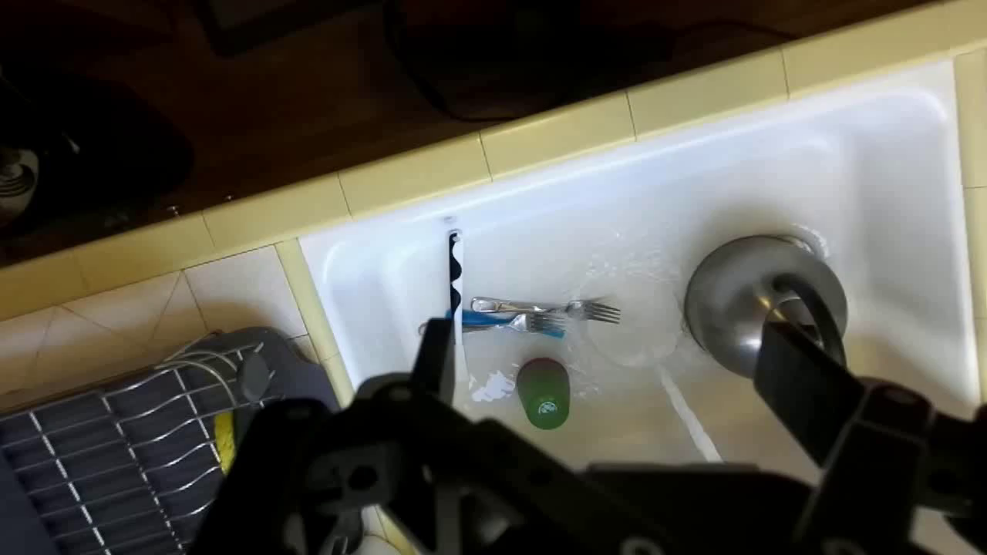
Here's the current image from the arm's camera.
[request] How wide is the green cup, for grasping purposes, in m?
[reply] 0.076 m.
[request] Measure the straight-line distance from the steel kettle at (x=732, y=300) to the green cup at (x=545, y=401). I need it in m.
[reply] 0.279 m.
